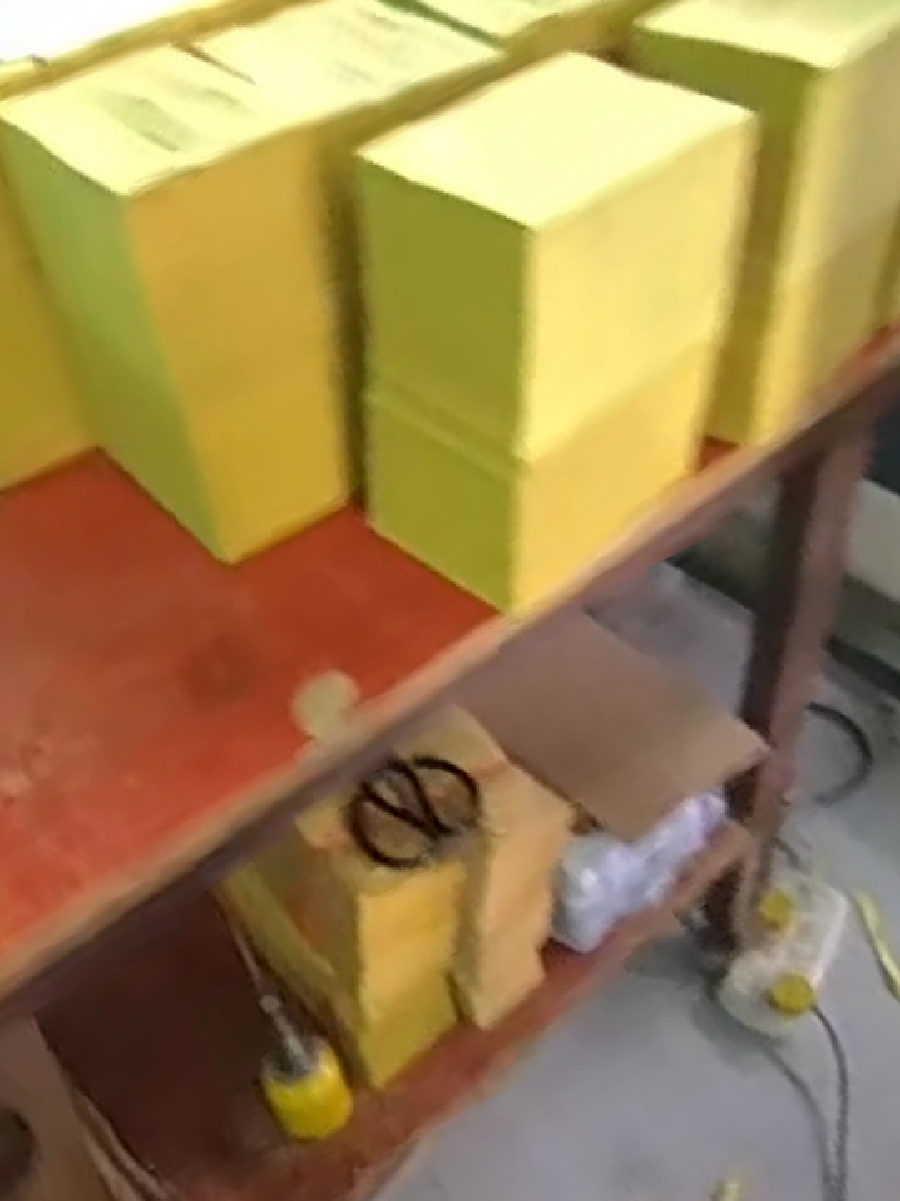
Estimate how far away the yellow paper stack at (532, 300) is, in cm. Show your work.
Edges: (539, 63), (539, 605)
Real size ≈ 29.5 cm
Size in the image = 605 - 63 = 542 px
Focal length ≈ 1250 px
Distance = focal length × real size / size in the image = 1250 × 29.5 / 542 = 68.0 cm
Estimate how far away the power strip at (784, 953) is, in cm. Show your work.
Edges: (846, 896), (737, 1021)
Real size ≈ 19.9 cm
Size in the image = √((846 - 737)² + (1021 - 896)²) = 166 px
Distance = focal length × real size / size in the image = 1250 × 19.9 / 166 = 149.8 cm
